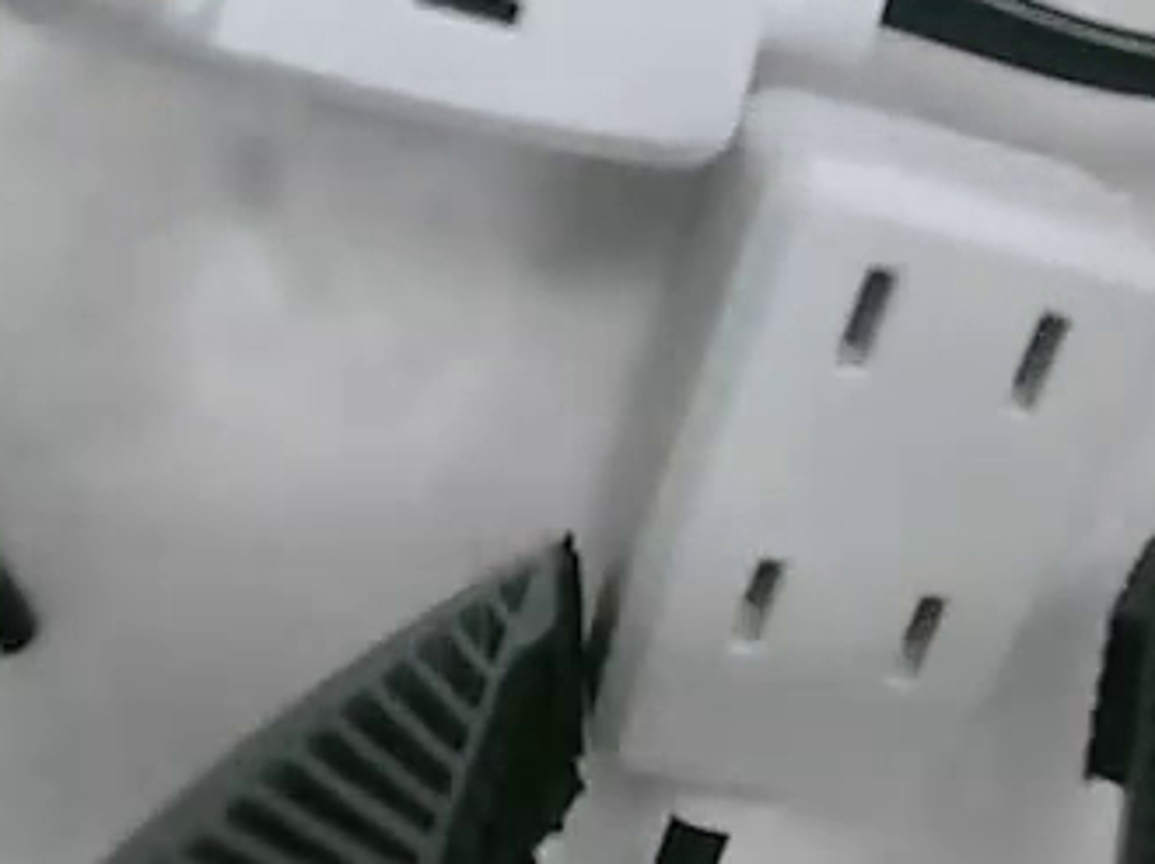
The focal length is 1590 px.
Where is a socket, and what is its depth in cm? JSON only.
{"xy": [901, 407], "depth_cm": 9.5}
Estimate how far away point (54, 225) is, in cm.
11.6
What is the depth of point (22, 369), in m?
0.120
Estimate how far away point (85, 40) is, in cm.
11.0
